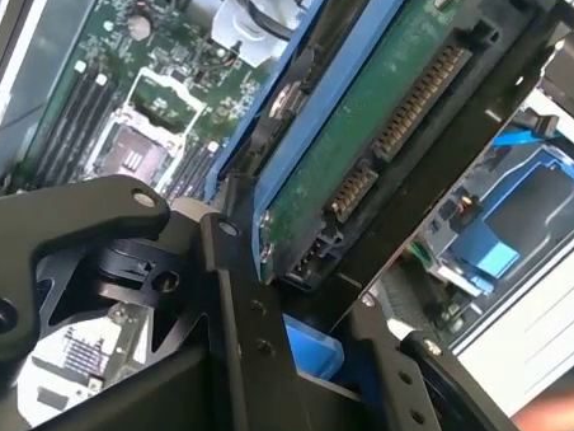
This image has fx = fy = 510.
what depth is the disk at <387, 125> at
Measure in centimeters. 10.8
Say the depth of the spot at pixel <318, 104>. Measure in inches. 5.4
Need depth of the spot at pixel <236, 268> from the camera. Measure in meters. 0.099
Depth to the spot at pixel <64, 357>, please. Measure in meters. 0.611
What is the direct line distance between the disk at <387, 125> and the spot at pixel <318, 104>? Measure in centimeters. 3.3
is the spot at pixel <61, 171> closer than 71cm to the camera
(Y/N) Y.
